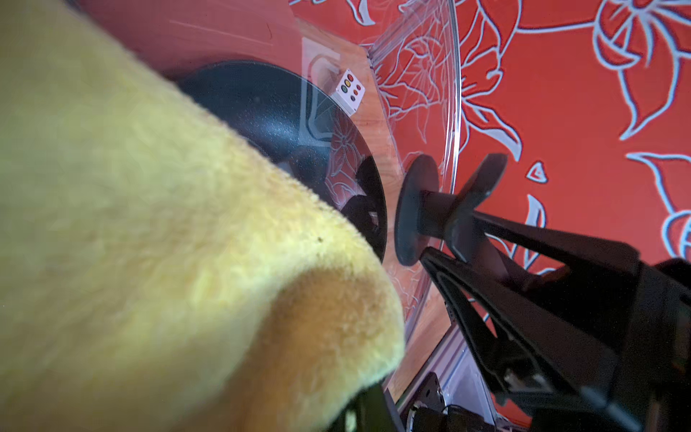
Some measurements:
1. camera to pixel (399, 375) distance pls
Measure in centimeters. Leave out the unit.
44.5
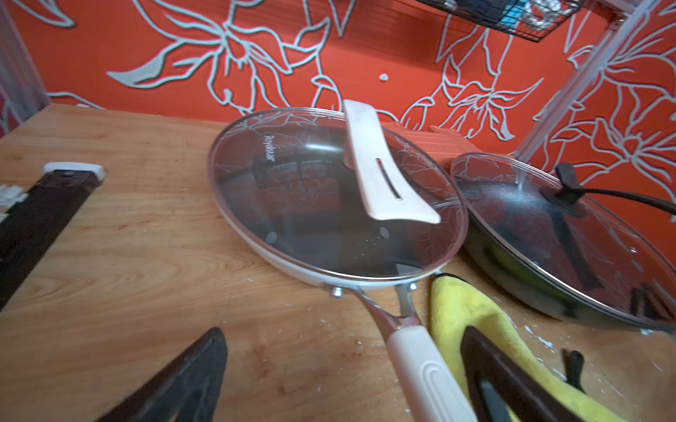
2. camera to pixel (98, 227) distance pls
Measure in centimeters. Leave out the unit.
25.9
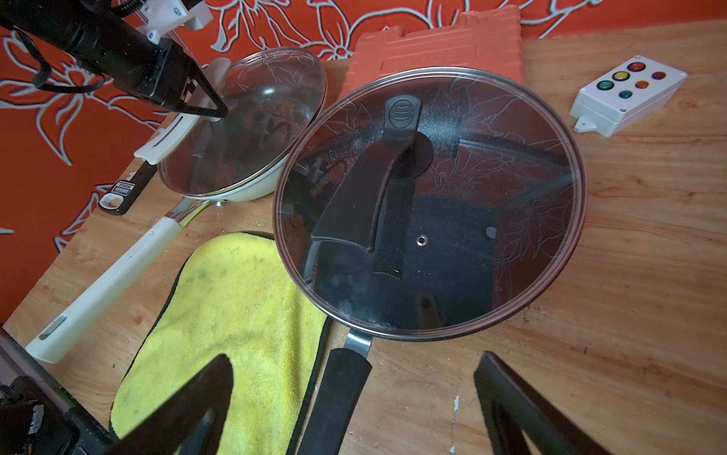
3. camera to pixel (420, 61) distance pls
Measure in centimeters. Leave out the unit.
40.1
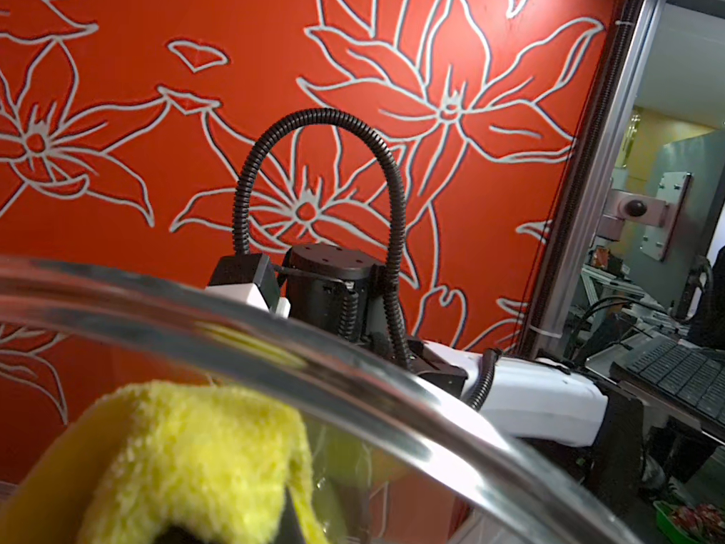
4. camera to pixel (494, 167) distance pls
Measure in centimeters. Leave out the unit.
74.4
